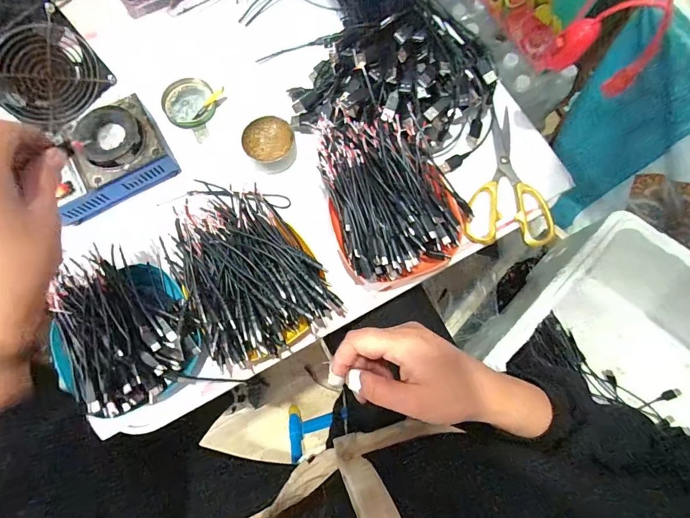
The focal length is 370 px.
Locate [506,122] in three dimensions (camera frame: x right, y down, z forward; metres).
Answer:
(0.205, -0.174, 0.469)

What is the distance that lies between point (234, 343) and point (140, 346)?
0.290ft

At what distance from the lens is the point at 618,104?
602 mm

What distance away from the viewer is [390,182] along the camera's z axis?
393mm

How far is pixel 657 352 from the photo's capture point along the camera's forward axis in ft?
2.346

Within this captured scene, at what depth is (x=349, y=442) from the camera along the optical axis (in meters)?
0.379

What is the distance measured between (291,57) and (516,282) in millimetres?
598

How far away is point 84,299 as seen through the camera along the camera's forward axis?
0.358 metres

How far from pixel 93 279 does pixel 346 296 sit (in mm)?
259

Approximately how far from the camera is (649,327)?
2.378 ft

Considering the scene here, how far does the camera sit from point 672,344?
709 mm

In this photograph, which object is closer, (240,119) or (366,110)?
(366,110)

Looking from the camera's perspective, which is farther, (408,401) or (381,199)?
(381,199)

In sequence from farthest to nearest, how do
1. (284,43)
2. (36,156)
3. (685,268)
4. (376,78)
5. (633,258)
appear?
(633,258) → (685,268) → (284,43) → (376,78) → (36,156)

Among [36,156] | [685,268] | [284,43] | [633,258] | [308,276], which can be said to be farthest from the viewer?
[633,258]

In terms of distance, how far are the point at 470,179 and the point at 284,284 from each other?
27.0 cm

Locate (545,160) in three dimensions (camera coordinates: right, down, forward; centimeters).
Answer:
(25.0, -12.3, 46.2)

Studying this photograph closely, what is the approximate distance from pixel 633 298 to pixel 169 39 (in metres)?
0.913

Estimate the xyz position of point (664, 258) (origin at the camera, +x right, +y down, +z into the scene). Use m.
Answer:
(0.496, -0.001, 0.574)

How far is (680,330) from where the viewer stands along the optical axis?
68.8 cm

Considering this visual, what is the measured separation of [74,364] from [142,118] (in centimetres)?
27.0

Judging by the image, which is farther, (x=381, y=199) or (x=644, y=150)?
(x=644, y=150)

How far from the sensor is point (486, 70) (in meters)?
0.454
